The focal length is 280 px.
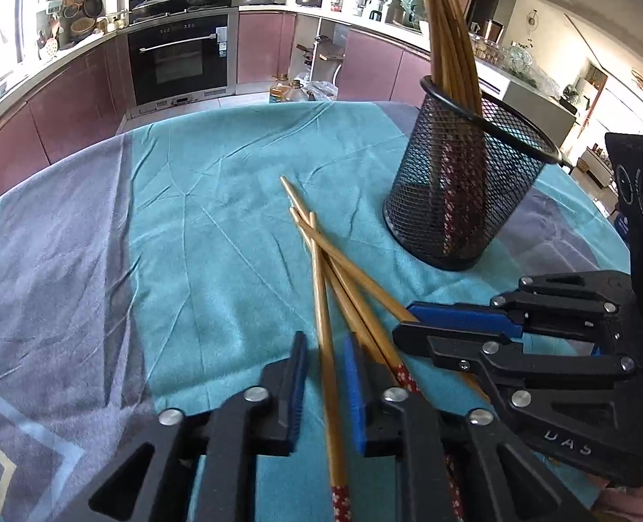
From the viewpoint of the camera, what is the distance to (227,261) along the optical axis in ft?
0.478

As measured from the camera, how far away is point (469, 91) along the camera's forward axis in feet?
0.431

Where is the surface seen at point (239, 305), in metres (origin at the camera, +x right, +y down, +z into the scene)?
(-0.040, 0.022, 0.131)

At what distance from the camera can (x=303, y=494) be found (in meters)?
0.083

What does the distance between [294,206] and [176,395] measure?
5.04 inches

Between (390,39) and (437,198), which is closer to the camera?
(437,198)

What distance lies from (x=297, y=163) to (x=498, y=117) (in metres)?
0.151

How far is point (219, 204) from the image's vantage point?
0.555 ft

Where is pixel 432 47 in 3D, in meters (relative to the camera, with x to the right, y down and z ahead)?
(0.066, -0.129, 0.123)

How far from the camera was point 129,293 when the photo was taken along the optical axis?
4.85 inches

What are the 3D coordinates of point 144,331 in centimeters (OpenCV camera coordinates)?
(-8.6, 3.3, 11.4)

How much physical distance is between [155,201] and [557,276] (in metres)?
0.253

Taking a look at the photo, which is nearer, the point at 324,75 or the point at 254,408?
the point at 254,408

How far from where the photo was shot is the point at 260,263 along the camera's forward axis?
0.148m

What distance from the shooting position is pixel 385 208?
183 millimetres

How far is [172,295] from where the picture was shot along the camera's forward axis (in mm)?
128

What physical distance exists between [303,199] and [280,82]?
171.7 centimetres

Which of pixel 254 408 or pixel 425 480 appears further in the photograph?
pixel 254 408

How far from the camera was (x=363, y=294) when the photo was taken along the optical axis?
0.472 feet

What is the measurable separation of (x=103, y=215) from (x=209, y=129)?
11.6 cm

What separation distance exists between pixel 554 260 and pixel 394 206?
17.0 centimetres

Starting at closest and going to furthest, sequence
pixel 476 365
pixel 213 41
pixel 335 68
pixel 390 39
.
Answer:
1. pixel 476 365
2. pixel 390 39
3. pixel 335 68
4. pixel 213 41

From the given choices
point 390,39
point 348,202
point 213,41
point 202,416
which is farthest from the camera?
point 213,41
